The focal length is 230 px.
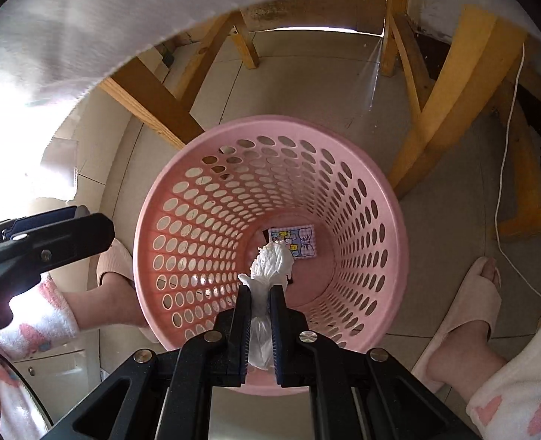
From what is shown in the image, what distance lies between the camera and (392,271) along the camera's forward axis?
0.15m

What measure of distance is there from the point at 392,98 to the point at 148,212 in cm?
51.7

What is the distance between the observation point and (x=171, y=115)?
265 mm

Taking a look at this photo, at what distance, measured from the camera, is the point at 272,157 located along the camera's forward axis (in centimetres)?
24.8

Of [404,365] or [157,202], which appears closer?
[157,202]

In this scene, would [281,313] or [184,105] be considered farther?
[184,105]

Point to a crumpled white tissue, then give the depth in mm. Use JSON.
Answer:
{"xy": [270, 266], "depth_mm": 147}

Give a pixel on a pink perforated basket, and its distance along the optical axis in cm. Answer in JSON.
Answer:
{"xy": [392, 219], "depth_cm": 15.7}

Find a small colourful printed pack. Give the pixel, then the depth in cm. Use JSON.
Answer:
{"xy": [293, 240], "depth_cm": 35.9}

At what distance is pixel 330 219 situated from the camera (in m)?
0.34

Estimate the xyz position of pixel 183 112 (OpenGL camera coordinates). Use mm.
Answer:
(-123, 157, -288)

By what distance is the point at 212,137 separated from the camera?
8.17 inches

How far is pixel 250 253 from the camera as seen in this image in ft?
1.31

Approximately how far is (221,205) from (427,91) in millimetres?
315

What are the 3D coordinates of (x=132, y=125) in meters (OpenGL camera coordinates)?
(-0.382, 0.271, -0.520)

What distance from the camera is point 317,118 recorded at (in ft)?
1.43

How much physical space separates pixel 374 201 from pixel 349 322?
0.370ft

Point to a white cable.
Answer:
(502, 167)

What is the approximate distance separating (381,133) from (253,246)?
335 mm

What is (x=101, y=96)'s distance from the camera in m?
0.40

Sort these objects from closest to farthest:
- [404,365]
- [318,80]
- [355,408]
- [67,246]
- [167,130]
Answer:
1. [355,408]
2. [67,246]
3. [167,130]
4. [404,365]
5. [318,80]
